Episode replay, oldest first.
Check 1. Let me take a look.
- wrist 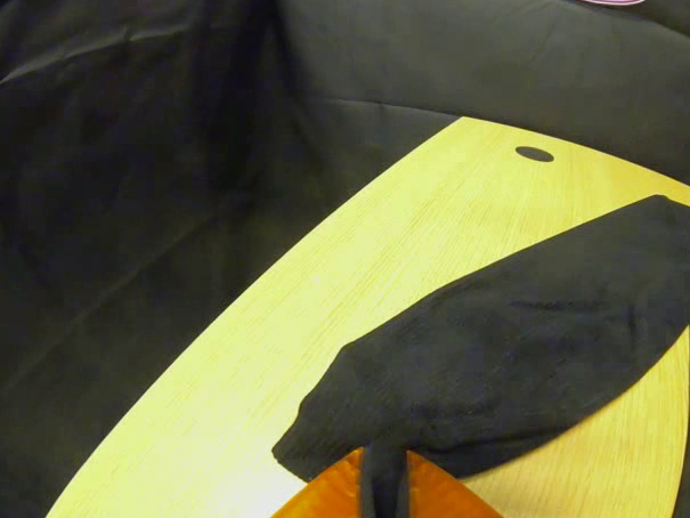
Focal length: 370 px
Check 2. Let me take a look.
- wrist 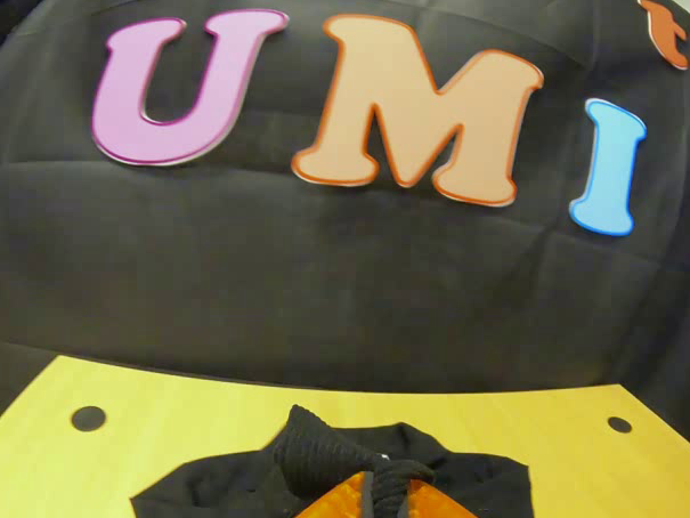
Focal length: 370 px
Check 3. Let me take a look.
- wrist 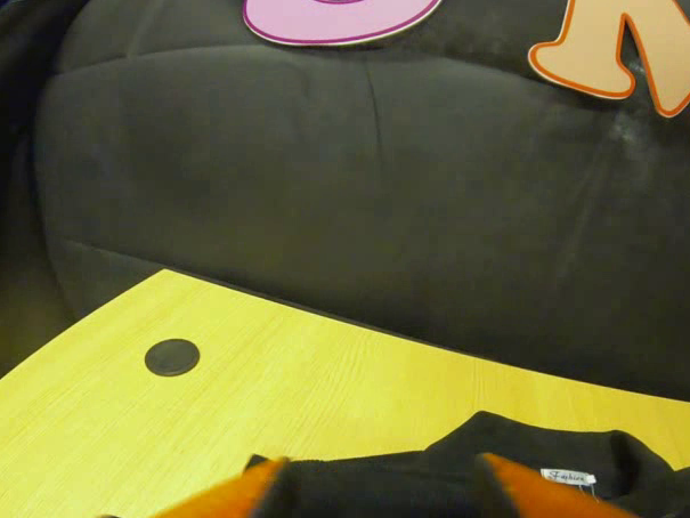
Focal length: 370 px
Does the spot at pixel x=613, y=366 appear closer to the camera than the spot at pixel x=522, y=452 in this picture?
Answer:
no
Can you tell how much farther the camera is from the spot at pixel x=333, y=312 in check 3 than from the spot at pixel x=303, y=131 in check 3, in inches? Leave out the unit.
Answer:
2.5
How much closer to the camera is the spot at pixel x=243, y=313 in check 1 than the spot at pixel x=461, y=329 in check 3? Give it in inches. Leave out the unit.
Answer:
8.2
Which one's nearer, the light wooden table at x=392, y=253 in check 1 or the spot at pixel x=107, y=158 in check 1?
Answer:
light wooden table at x=392, y=253 in check 1
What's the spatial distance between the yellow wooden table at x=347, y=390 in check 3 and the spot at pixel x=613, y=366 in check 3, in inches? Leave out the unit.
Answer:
13.9
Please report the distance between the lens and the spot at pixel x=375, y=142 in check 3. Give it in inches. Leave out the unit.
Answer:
14.4
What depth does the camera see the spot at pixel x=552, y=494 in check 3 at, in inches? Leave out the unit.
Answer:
3.1
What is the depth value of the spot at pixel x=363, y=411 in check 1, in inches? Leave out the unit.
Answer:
5.6
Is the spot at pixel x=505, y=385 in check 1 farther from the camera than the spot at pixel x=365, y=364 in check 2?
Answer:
no
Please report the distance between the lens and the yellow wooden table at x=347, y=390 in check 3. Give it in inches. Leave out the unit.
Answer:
11.0
